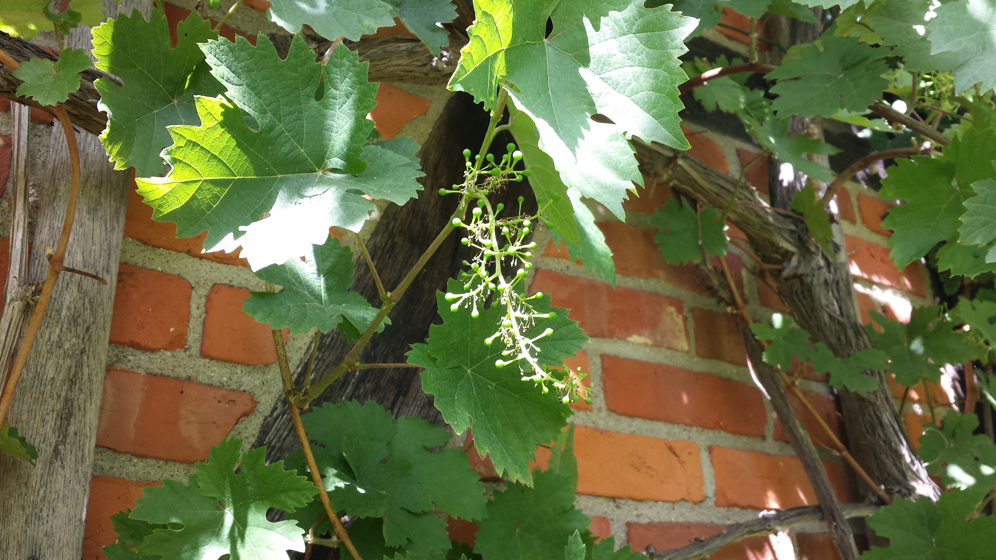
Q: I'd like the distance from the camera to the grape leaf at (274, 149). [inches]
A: Approx. 19.7 inches.
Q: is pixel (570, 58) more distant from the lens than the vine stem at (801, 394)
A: No.
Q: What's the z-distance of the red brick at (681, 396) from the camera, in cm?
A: Approx. 86.9 centimetres.
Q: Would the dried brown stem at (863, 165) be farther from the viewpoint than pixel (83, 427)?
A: Yes.
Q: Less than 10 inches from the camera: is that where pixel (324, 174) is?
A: No.
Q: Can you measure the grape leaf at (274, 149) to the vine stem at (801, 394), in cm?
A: Approx. 65.6 centimetres.
